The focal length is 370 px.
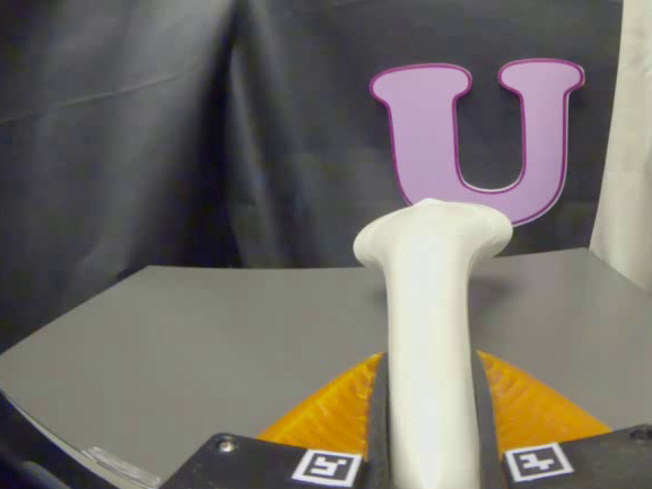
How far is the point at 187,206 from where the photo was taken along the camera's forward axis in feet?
1.583

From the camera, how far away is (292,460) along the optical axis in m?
0.076

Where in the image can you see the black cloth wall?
[78, 111]

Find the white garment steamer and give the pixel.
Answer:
(428,314)

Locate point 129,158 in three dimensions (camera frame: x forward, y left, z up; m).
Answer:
(0.416, 0.261, 0.110)

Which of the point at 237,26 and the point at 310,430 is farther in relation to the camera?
the point at 237,26

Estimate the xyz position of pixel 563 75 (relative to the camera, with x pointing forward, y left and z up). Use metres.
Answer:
(0.364, -0.300, 0.258)

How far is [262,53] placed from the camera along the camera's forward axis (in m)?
0.512

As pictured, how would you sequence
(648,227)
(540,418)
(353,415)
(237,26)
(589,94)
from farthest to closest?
(237,26) > (589,94) > (648,227) > (353,415) > (540,418)

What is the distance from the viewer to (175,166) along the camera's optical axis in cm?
45.8

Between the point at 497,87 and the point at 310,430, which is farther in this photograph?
the point at 497,87

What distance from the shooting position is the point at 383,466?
7.9 cm

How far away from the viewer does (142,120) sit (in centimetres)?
41.9

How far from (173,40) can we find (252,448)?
1.803 ft

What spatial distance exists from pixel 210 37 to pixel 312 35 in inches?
6.45

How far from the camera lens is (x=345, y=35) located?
0.486 m

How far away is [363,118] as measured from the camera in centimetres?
53.8

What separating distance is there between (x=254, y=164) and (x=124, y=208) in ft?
0.702

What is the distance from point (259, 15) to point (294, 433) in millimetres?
628

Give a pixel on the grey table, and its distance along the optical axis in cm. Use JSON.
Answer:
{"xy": [202, 337], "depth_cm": 26.1}
